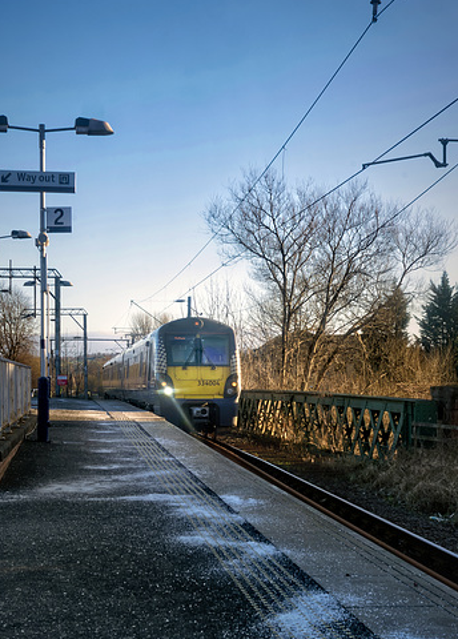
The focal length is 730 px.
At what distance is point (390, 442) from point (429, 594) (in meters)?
9.10

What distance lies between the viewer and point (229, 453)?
49.7ft

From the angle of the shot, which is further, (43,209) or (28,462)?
(43,209)

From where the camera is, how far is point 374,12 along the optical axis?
11.0m

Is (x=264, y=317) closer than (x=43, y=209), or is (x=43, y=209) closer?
(x=43, y=209)

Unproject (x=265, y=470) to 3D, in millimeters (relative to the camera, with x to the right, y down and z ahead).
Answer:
(662, 2730, 13193)

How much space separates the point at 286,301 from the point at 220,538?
22440 millimetres

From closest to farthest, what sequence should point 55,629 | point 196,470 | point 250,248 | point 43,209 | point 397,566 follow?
point 55,629 < point 397,566 < point 196,470 < point 43,209 < point 250,248

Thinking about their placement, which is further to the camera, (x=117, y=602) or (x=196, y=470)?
(x=196, y=470)

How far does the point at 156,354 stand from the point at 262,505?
12971mm

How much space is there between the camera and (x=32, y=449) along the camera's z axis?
40.6ft

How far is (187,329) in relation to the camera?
20.2m

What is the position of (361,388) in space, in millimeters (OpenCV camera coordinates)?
(4283, 2220, 23648)

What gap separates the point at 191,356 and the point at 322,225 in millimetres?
10654

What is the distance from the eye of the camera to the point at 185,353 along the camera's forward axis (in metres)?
19.9

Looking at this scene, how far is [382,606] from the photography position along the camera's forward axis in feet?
14.7

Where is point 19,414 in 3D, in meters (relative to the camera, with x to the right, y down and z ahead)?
(-4.15, 1.89, 14.51)

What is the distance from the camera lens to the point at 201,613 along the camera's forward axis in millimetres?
4385

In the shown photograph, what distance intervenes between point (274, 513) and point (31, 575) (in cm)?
283

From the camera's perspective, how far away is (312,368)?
29.8 metres

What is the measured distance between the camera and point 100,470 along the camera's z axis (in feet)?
33.8

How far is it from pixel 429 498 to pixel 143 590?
20.1 feet

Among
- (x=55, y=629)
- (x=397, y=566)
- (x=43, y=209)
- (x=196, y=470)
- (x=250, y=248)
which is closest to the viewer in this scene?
(x=55, y=629)
